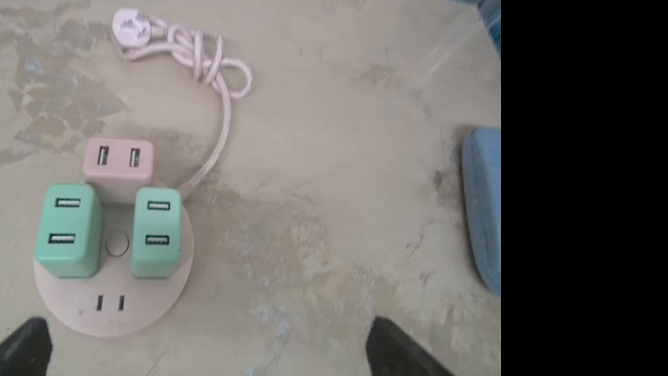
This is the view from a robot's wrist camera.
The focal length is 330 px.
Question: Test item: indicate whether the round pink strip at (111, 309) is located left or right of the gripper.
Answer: Left

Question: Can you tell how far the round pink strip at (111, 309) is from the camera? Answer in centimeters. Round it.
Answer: 20 centimetres

